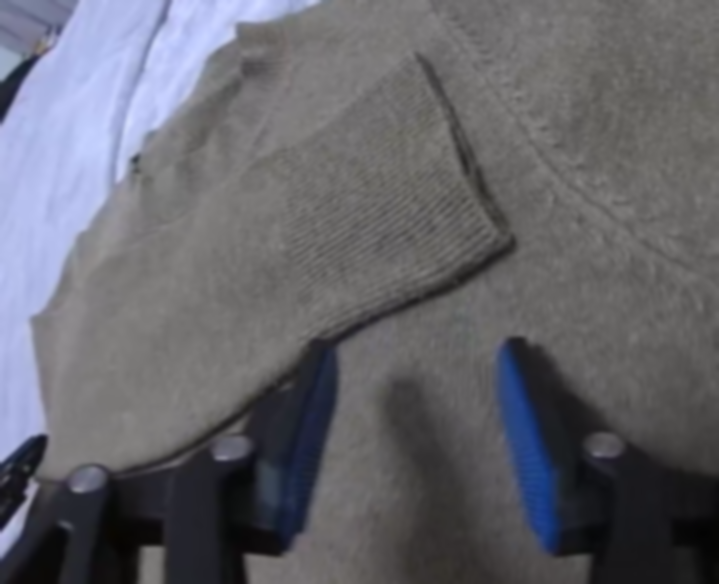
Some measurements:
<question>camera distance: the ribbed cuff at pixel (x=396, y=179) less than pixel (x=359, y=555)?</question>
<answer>No</answer>
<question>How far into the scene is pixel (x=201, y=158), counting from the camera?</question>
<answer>9.7 inches or so.</answer>
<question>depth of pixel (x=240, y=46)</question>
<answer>Roughly 9.3 inches from the viewpoint.</answer>
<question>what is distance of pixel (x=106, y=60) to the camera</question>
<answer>Approximately 18.8 inches.</answer>
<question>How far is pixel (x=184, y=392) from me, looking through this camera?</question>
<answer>I'd say 8.0 inches.</answer>
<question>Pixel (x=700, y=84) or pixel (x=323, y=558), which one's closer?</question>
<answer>Pixel (x=700, y=84), it seems.</answer>
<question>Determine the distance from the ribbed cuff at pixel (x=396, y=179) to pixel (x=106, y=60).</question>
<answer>Roughly 19.8 inches.</answer>
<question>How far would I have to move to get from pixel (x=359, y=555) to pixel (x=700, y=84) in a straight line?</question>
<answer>Somewhere around 6.3 inches.</answer>
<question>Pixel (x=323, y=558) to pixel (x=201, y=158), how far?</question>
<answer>They're about 7.9 inches apart.</answer>
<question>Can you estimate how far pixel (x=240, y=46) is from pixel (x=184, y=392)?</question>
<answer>7.0 inches</answer>
